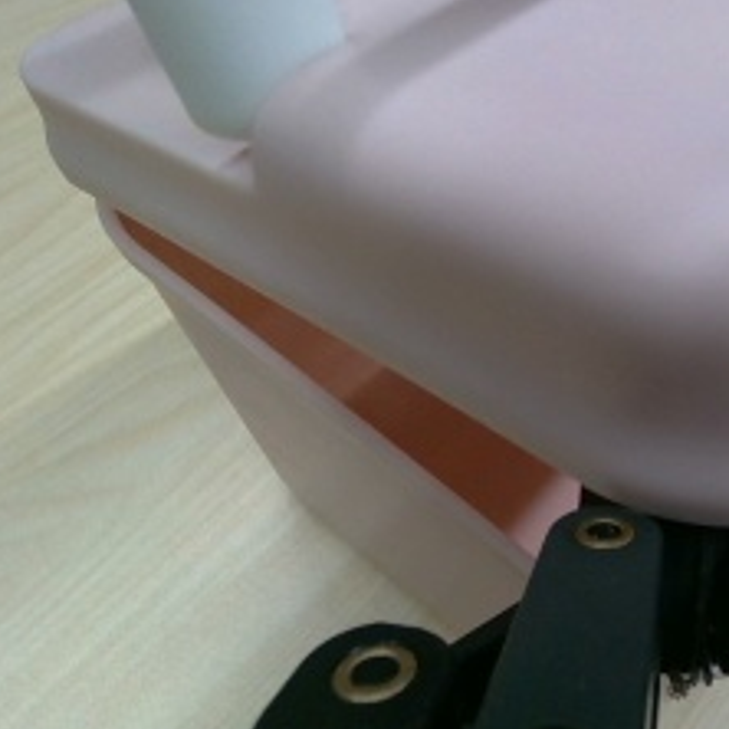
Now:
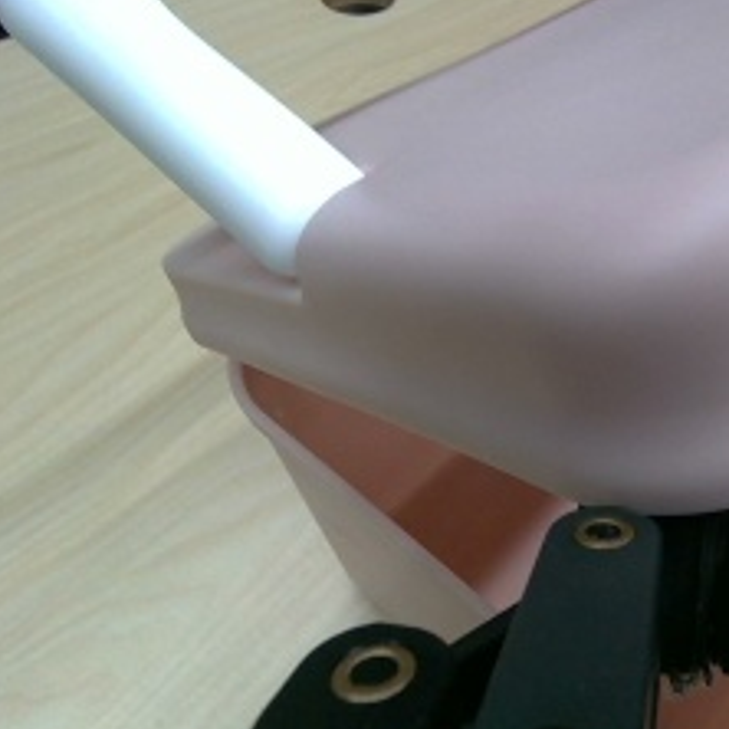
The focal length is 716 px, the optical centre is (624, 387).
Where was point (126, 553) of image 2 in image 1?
[29, 451]
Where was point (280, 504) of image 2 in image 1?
[207, 402]
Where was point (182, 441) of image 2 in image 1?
[95, 334]
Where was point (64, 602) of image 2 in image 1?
out of view
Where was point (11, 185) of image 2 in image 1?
out of view
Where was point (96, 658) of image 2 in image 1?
out of view
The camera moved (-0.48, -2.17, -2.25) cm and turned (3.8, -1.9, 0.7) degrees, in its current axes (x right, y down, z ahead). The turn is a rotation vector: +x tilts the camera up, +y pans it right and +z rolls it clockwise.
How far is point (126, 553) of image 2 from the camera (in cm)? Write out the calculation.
Same point in image 1: (29, 451)
Lens distortion: too large to triangulate
Depth by eye ≈ 25.7 cm
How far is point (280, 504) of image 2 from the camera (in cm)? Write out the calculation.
Same point in image 1: (207, 402)
Lens distortion: small
Corrected for the turn = (207, 402) rotated by (-3.8, 1.9, -0.7) degrees = (237, 454)
Disparity in y = 454 - 504 = -50 px
Pixels from centre = 454 - 387 = 67 px
Depth = (focal length × move down - pixels from centre × move ahead) / disparity = (716 × (-2.17) - 67 × (-2.25)) / (-50) = (-1553.72 - (-150.75)) / (-50) = -1402.97 / (-50) = 28.1 cm
